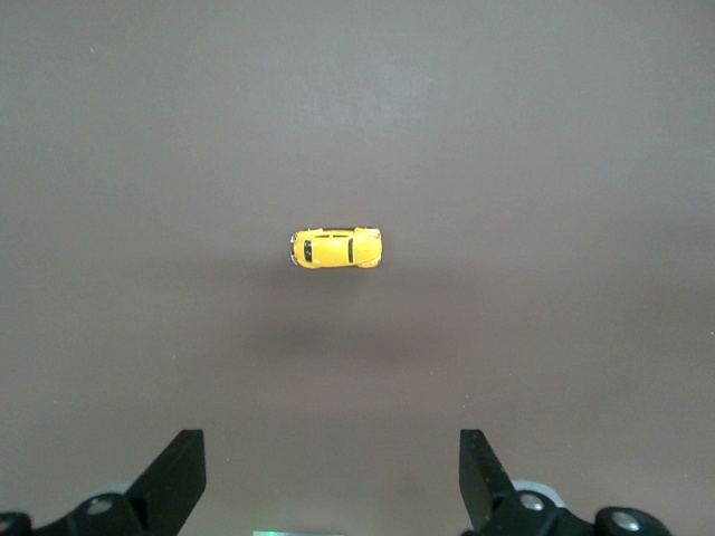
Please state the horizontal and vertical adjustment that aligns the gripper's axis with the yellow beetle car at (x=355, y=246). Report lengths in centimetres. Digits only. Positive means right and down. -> [0.4, -6.3]
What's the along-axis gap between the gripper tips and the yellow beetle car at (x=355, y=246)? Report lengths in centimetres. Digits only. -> 35.0
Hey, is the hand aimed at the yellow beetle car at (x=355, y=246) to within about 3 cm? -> no
